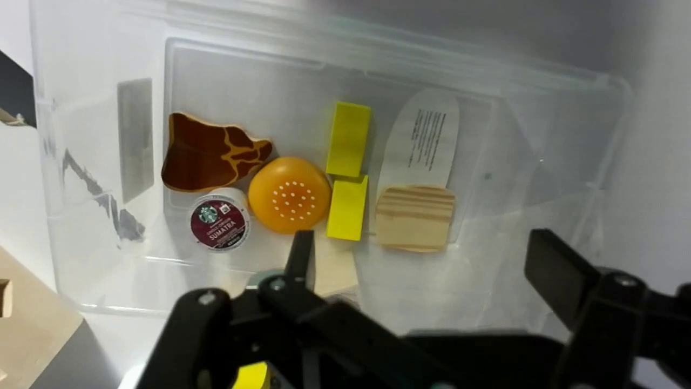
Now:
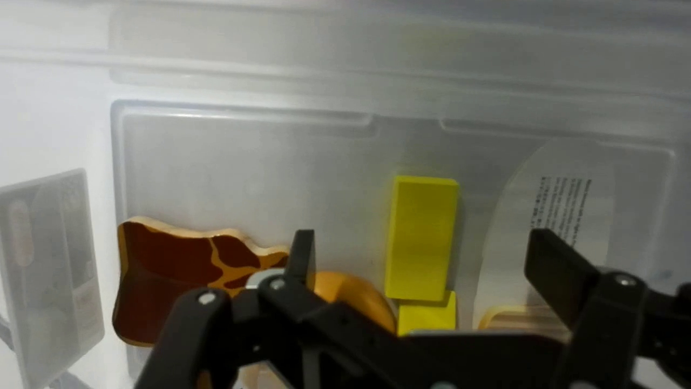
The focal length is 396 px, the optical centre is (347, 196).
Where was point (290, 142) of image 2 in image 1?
[275, 74]
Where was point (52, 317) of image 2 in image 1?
[134, 162]
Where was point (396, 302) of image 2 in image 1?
[332, 178]
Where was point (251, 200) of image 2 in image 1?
[248, 108]
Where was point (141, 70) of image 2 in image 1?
[187, 20]
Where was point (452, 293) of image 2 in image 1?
[366, 176]
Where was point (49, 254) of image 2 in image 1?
[135, 125]
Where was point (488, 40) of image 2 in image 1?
[394, 26]
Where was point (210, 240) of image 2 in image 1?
[225, 128]
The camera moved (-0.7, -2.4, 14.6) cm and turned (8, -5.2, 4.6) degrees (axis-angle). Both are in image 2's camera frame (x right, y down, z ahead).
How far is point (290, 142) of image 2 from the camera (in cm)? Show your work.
Match in image 1: (275, 74)
Lens distortion: small
Without the rotation = (275, 74) rotated by (-8, 5.2, -4.6) degrees = (306, 138)
Disparity in x = 306 − 290 = 16 px
Pixels from centre = 306 − 347 = -41 px
Depth = (focal length × move right − pixels from centre × move ahead) / disparity = (396 × (-0.7) − (-41) × 14.6) / 16 = (-277.2 − (-598.6)) / 16 = 321.4 / 16 = 20.1 cm
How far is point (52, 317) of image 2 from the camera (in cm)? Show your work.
Match in image 1: (134, 162)
Lens distortion: small
Without the rotation = (134, 162) rotated by (-8, 5.2, -4.6) degrees = (178, 233)
Disparity in x = 178 − 52 = 126 px
Pixels from centre = 178 − 347 = -169 px
Depth = (focal length × move right − pixels from centre × move ahead) / disparity = (396 × (-0.7) − (-169) × 14.6) / 126 = (-277.2 − (-2467.4)) / 126 = 2190.2 / 126 = 17.4 cm
